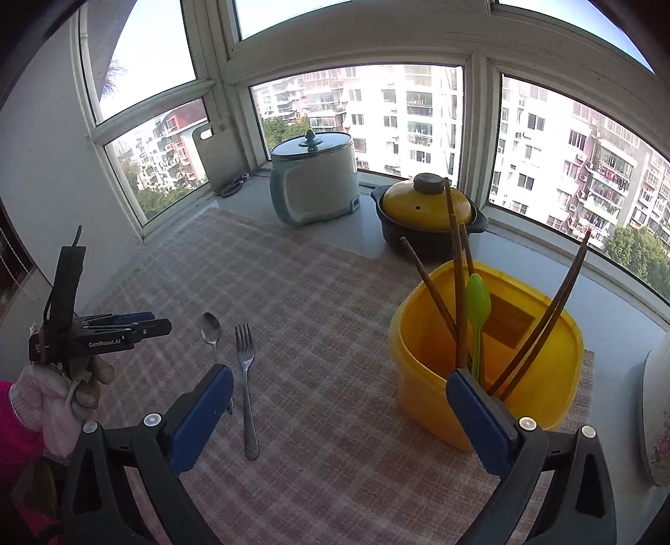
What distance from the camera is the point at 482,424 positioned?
7.0 centimetres

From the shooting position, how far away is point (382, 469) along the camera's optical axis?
0.689 feet

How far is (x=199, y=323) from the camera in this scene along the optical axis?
370mm

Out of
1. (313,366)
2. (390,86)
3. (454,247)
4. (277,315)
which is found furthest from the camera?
(390,86)

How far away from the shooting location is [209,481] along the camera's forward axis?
0.208 metres

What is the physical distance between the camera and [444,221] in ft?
1.086

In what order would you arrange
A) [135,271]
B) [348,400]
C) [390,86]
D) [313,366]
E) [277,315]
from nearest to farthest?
[348,400] < [313,366] < [277,315] < [390,86] < [135,271]

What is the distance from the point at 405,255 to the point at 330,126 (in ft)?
1.370

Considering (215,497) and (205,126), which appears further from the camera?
(205,126)

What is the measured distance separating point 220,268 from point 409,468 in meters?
0.442

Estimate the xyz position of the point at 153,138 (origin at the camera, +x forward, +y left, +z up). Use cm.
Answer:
(51.6, 54.4, 45.4)

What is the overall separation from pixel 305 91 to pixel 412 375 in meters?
0.695

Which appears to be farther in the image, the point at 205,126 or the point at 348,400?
the point at 205,126

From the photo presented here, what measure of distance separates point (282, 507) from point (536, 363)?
0.930 feet

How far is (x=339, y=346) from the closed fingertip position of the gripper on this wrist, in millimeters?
189

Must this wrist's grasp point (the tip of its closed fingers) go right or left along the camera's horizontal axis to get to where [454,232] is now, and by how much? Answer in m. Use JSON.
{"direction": "right", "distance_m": 0.088}

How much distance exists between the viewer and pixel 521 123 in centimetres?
29.6

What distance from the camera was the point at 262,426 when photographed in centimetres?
25.6

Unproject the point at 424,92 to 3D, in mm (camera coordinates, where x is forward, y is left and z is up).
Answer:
(372, -171, 392)

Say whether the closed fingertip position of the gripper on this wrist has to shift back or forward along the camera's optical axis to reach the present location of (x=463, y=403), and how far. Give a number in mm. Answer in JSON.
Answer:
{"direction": "back", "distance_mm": 44}

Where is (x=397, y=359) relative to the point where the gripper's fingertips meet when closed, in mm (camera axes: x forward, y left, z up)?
(24, -36, -5)

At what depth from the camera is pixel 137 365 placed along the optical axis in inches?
12.75

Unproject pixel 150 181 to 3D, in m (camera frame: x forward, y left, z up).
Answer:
(0.575, 0.566, 0.334)

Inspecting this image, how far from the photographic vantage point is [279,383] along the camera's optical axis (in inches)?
11.43

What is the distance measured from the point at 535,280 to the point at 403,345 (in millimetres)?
351

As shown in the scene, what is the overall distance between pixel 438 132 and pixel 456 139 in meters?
0.039

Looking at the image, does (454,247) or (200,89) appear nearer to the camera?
(454,247)
